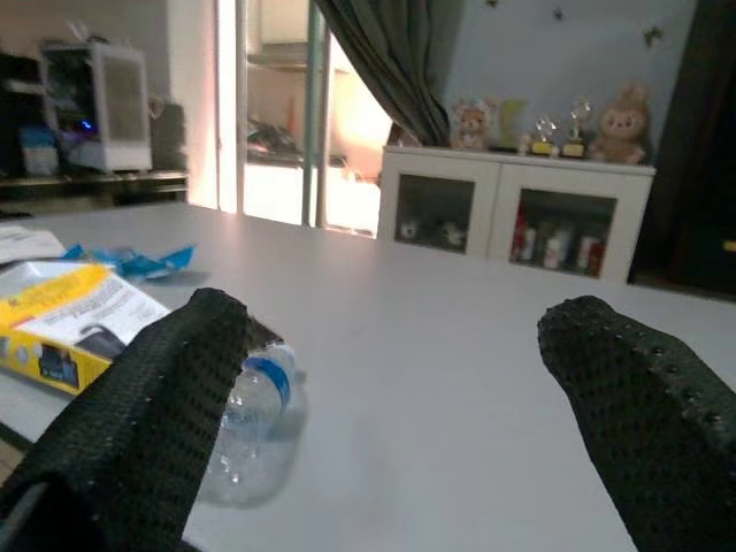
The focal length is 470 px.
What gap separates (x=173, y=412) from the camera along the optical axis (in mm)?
68

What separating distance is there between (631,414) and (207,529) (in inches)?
9.58

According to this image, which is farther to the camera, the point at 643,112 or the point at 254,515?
the point at 643,112

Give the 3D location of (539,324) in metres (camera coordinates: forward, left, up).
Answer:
(0.107, -0.040, -0.012)

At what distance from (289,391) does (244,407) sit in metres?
0.055

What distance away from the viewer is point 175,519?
7.1cm

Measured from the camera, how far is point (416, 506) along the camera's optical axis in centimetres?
27.3

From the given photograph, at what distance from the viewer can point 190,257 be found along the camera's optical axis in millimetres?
644

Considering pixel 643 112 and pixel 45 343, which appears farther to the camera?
pixel 643 112

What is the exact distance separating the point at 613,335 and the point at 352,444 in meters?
0.270

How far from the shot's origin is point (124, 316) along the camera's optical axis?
404mm

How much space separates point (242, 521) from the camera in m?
0.254

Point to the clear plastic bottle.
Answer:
(247, 427)

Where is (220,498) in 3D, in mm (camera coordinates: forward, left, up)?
(269, 84, -131)

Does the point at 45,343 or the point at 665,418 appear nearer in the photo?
the point at 665,418

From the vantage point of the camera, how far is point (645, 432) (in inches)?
2.81

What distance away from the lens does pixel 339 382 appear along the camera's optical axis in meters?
0.399
